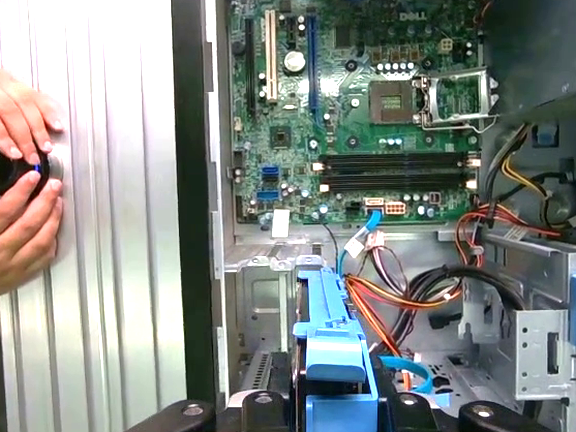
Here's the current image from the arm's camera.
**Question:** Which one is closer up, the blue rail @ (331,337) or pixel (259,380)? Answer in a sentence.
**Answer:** Looking at the blue rail @ (331,337) and pixel (259,380), the camera sits closer to the blue rail @ (331,337).

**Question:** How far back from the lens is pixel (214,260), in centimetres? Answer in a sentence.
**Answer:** The camera sees pixel (214,260) at a depth of 26.7 cm.

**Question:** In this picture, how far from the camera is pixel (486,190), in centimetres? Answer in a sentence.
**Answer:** Judging by eye, pixel (486,190) is 38.8 cm from the camera.

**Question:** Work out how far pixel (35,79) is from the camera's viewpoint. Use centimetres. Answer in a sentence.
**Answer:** Pixel (35,79) has a depth from the camera of 44.3 cm.

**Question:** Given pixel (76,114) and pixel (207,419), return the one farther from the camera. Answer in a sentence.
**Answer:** From the camera's viewpoint, the farther of pixel (76,114) and pixel (207,419) is pixel (76,114).

